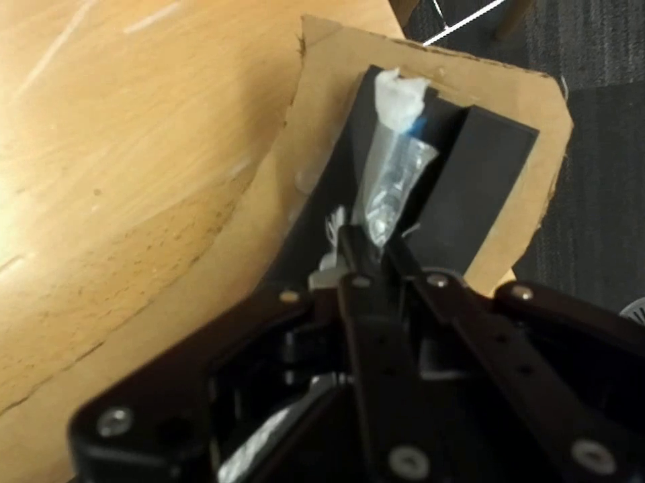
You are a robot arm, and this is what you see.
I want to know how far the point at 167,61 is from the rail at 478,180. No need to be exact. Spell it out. Eighteen centimetres
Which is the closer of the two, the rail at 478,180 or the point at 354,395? The point at 354,395
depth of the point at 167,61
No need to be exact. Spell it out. Twenty-seven centimetres
